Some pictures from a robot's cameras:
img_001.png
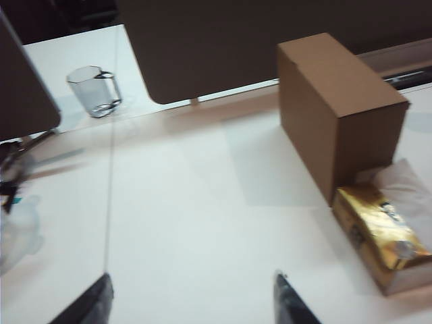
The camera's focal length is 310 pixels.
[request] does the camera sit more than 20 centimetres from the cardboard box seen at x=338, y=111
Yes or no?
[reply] Yes.
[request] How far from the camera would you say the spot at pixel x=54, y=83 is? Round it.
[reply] About 94 centimetres.
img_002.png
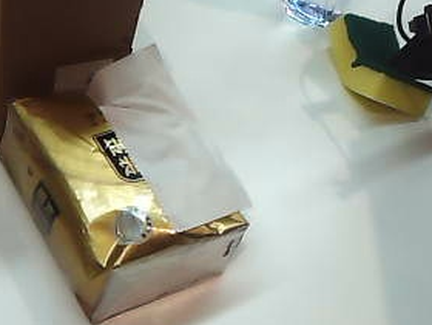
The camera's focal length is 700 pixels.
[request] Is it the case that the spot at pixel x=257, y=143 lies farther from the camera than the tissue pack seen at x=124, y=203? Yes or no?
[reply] Yes.
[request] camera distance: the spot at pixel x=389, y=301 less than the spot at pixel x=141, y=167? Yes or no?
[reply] No.
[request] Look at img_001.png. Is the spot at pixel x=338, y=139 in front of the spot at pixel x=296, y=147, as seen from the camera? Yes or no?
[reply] Yes.
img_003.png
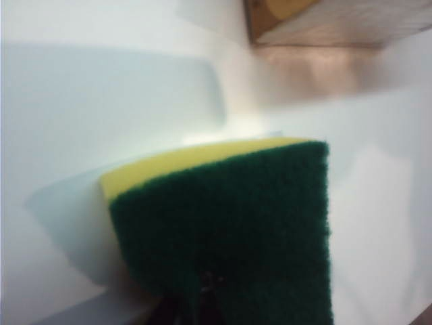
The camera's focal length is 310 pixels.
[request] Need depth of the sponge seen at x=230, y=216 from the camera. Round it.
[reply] About 8 centimetres.
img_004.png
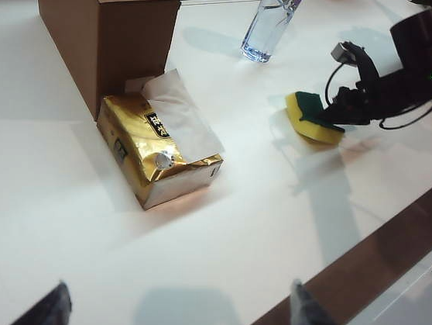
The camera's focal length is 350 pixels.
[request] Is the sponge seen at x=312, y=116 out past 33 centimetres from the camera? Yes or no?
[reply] Yes.
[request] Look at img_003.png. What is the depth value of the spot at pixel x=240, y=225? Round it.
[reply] About 8 centimetres.
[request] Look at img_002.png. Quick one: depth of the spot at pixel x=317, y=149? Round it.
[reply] About 57 centimetres.
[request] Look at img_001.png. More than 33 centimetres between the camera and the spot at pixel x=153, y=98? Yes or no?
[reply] Yes.
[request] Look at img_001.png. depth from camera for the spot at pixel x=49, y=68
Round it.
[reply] About 104 centimetres.
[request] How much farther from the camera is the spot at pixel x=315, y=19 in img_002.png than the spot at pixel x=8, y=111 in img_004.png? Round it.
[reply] 25 centimetres.
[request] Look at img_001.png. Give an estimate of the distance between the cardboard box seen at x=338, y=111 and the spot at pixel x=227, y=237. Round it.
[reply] About 24 centimetres.
